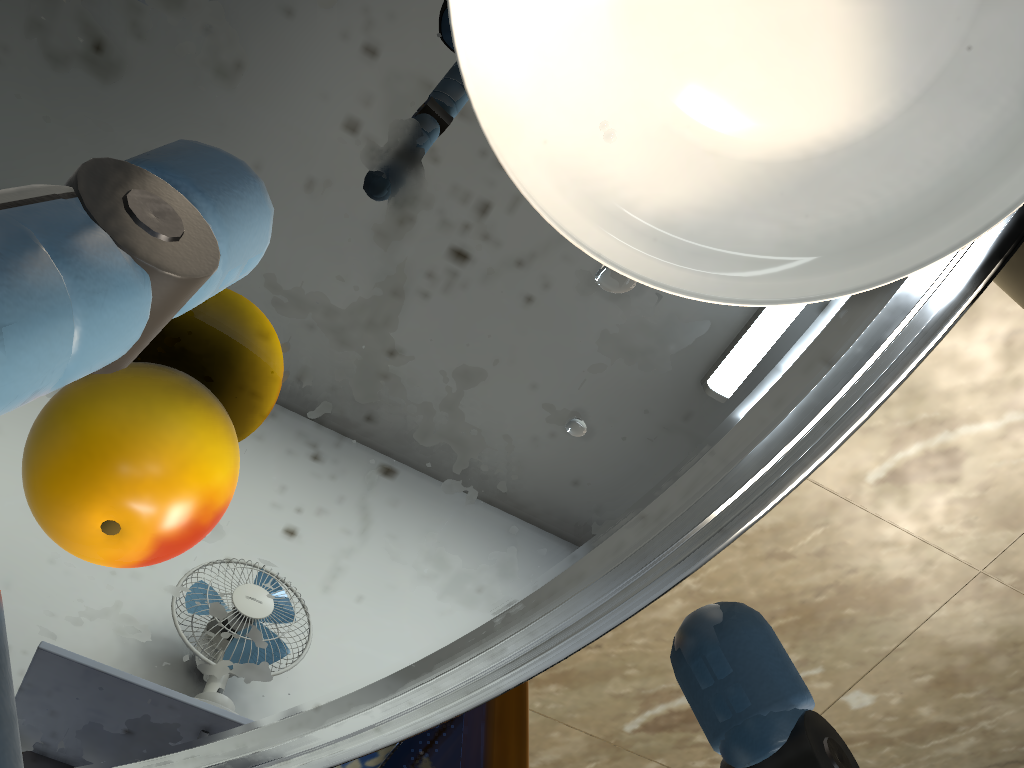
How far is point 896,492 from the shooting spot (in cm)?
128.8

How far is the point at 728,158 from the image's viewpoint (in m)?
0.291

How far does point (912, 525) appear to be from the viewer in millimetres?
1317

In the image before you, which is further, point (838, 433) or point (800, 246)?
point (838, 433)

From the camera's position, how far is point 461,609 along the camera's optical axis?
1.305ft

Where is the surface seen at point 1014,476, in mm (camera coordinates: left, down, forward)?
(-697, 128, 1272)

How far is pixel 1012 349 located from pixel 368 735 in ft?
3.427

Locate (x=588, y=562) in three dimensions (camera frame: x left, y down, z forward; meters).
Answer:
(-0.032, 0.074, 0.383)

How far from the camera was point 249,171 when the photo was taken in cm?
11.4

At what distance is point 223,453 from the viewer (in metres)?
0.310

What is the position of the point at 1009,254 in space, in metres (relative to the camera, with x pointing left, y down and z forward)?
(-0.168, -0.044, 0.310)

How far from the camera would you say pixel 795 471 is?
355mm

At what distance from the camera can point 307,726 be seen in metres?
0.434

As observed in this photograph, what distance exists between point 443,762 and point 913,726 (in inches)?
42.05

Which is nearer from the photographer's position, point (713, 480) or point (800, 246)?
point (800, 246)

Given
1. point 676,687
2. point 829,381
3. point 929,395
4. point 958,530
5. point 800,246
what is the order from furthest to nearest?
point 676,687 > point 958,530 > point 929,395 > point 829,381 > point 800,246

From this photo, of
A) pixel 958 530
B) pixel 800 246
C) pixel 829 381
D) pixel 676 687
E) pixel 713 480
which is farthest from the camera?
pixel 676 687

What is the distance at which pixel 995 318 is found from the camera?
1151 millimetres

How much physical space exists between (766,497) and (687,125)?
0.503ft

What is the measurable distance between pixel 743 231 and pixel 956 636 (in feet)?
4.455

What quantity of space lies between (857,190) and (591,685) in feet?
4.324

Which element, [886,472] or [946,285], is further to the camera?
[886,472]

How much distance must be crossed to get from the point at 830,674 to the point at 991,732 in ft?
1.052
